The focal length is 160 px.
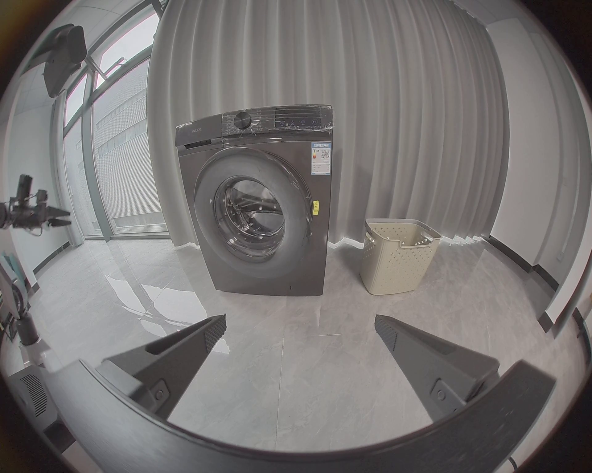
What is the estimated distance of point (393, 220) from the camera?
840 millimetres

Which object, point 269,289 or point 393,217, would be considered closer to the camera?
point 269,289

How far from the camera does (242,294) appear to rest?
2.694ft

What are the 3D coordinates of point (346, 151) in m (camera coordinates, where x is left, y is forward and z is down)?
(-0.331, 0.957, -0.562)

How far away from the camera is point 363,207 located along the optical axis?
1.145m

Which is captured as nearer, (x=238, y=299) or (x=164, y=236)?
(x=238, y=299)

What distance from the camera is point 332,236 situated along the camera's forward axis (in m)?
1.252

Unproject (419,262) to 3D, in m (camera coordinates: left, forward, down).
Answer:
(-0.619, 0.675, 0.134)

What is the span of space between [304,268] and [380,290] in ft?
1.409

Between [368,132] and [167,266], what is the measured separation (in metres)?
1.767

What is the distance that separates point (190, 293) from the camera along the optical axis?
31.57 inches

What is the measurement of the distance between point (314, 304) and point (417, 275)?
570 mm

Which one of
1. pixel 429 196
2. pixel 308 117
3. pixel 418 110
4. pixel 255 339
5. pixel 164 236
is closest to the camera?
pixel 308 117

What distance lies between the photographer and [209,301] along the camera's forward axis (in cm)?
75.6

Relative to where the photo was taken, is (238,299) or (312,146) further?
(238,299)

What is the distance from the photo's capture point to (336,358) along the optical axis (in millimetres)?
506

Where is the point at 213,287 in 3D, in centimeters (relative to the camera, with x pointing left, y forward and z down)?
(49.0, 85.5, 30.6)

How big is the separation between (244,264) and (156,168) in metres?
1.109

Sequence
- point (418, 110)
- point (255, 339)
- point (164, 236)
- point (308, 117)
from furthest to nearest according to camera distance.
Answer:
point (164, 236) → point (418, 110) → point (255, 339) → point (308, 117)

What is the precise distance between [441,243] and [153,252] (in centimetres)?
279.7

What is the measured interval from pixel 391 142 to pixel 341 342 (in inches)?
49.38

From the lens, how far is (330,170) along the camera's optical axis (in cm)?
51.8

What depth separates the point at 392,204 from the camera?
1.091 metres
